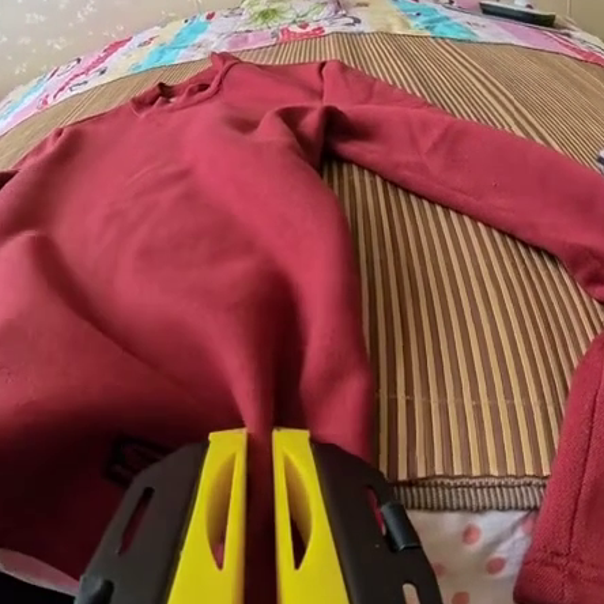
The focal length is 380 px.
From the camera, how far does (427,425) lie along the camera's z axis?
0.176m

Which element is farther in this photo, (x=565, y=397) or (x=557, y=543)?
(x=565, y=397)

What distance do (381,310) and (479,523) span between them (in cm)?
12.8

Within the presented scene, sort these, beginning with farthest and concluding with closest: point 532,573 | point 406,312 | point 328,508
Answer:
point 406,312, point 532,573, point 328,508

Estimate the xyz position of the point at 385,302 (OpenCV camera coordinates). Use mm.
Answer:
(50, -1, 232)

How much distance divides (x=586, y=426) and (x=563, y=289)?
124 mm

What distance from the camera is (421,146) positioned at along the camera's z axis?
1.070ft

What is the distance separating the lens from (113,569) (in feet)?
0.185

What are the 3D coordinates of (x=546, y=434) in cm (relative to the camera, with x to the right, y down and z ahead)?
(12.6, 5.6, 16.6)

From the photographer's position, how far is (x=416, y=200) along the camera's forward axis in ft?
1.006

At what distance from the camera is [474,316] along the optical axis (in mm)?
221

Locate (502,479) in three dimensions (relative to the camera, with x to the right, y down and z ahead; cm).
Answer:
(9.8, 7.5, 15.4)

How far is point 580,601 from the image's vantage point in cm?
9.8

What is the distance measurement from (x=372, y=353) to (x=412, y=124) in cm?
23.8

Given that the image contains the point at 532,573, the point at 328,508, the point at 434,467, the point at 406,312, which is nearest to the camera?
the point at 328,508

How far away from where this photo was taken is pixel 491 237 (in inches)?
10.59

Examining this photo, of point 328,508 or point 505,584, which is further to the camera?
point 505,584

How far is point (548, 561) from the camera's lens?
11.5 cm

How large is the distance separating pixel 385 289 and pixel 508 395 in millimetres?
95

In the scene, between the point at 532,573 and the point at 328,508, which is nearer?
the point at 328,508

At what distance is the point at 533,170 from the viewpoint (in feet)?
0.893

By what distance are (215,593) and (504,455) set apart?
159mm
